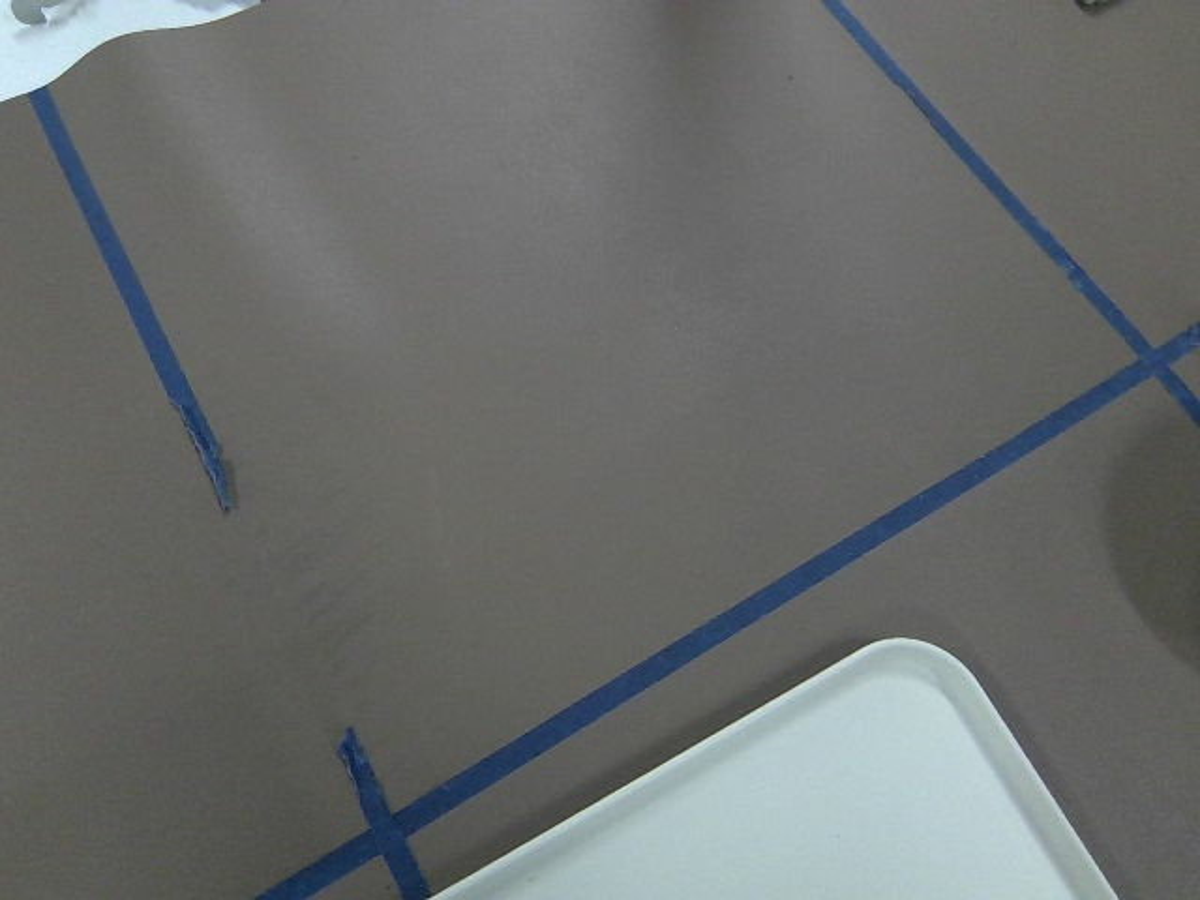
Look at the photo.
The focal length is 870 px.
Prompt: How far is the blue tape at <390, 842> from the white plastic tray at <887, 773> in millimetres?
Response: 192 millimeters

